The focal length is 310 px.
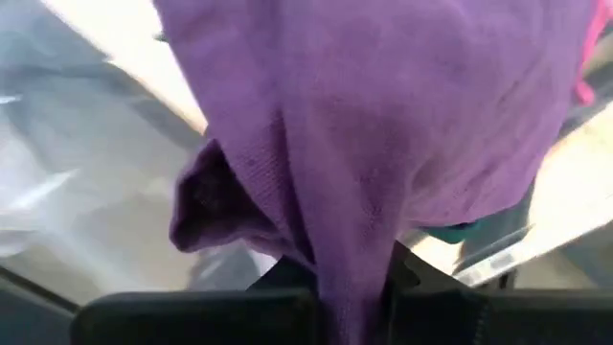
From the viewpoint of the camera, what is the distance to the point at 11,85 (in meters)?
0.239

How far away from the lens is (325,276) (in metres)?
0.063

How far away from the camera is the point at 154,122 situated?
0.252 metres

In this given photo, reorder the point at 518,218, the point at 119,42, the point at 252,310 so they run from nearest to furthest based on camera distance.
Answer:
the point at 252,310
the point at 119,42
the point at 518,218

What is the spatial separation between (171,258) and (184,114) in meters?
0.153

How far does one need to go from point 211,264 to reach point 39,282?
0.183 metres

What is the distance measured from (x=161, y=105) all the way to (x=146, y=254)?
0.517 feet

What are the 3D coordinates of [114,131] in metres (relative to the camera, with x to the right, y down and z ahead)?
(-0.164, -0.035, 0.256)

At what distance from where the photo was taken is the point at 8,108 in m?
0.246

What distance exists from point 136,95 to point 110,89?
20 millimetres

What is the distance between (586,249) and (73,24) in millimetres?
501

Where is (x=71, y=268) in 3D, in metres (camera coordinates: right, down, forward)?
(-0.248, 0.097, 0.317)

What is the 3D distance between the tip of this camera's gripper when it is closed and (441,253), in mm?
240

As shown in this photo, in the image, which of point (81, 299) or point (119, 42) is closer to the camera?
point (119, 42)

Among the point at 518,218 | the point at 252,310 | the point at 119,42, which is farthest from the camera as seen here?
the point at 518,218

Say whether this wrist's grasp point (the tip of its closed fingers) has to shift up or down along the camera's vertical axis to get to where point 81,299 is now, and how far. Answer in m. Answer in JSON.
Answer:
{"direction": "down", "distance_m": 0.118}

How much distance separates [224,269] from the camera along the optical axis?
322 millimetres

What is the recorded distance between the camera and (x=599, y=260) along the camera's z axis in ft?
1.066

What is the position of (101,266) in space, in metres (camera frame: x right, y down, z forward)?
(-0.217, 0.095, 0.317)

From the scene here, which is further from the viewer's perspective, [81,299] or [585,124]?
[81,299]

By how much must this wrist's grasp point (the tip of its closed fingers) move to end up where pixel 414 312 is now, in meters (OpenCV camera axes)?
(0.006, 0.004, -0.059)

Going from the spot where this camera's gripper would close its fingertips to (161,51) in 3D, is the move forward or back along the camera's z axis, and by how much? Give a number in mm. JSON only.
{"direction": "forward", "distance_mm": 120}

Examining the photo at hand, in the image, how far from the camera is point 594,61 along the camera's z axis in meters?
0.229

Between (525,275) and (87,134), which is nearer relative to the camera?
(87,134)

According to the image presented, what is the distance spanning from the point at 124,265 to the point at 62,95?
173 millimetres

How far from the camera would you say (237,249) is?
31.1cm

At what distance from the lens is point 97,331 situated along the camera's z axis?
0.036 m
